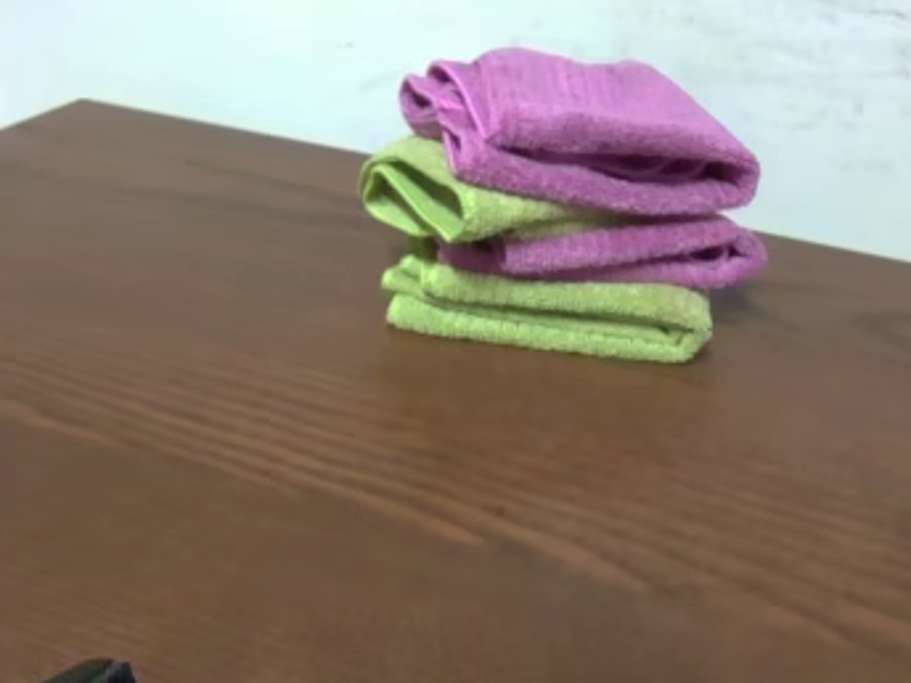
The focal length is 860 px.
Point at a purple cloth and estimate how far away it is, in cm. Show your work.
Location: (586, 136)
Edge pixels: (404, 111), (751, 151)
Span in pixels = √((751 - 404)² + (151 - 111)²) = 349 px
Actual span ≈ 16.2 cm
Depth = focal length · actual span / span in pixels = 860 · 16.2 / 349 = 39.9 cm
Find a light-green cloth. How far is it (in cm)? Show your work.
Location: (621, 321)
Edge pixels: (382, 282), (709, 336)
Span in pixels = √((709 - 382)² + (336 - 282)²) = 331 px
Actual span ≈ 16.4 cm
Depth = focal length · actual span / span in pixels = 860 · 16.4 / 331 = 42.6 cm
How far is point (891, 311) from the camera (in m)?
0.509
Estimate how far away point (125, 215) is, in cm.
52.0
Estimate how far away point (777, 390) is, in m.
0.427
